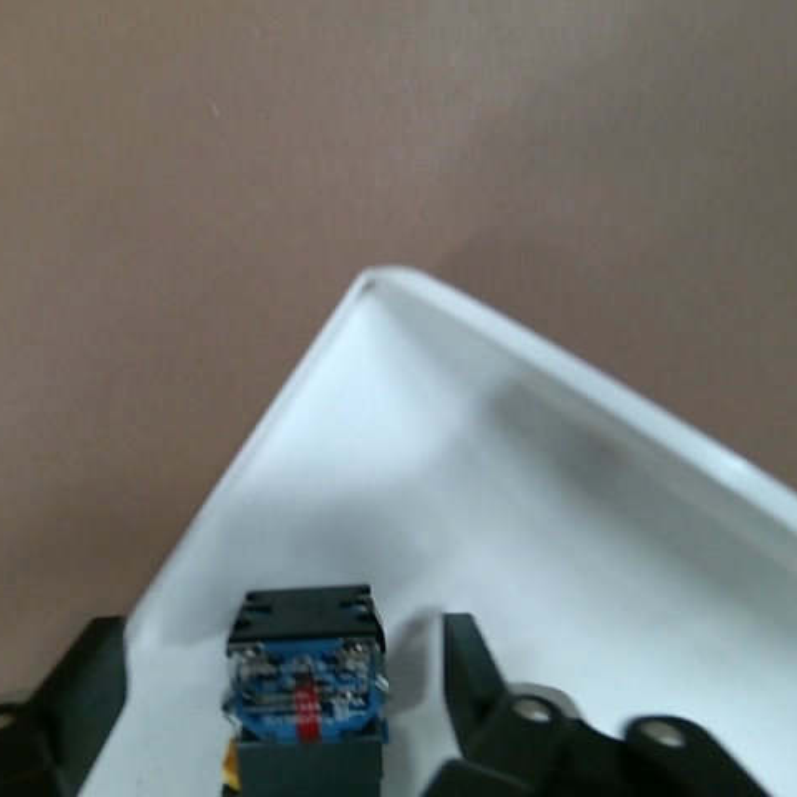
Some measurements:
(1) In gripper coordinates, how is the point at (308,681) offset from the fingertips? (in millimeters) A rough figure will do.
Solution: right: 6, down: 5 and back: 14
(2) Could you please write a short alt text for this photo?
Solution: A small black and blue electronic-looking part sits between dark gripper fingers over a white tray.
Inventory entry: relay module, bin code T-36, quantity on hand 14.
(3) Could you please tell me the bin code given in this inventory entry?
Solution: The bin code is T-36.
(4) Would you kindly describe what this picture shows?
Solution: It shows a white tray with raised edges on a plain brown surface, with a small black and blue component marked with red between two black gripper fingers.
